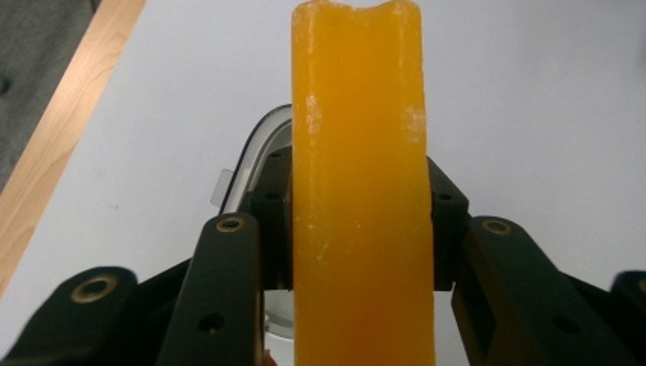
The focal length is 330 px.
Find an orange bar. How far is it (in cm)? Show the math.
Pixel: (361, 186)
Edge pixels: (293, 184), (429, 181)
Apparent span = √((429 − 293)² + (184 − 181)²) = 136 px
Actual span ≈ 3.3 cm
Distance from the camera = focal length × actual span ÷ apparent span = 330 × 3.3 ÷ 136 = 8.0 cm
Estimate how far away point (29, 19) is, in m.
1.108
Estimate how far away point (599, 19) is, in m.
0.241
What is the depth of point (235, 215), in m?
0.081
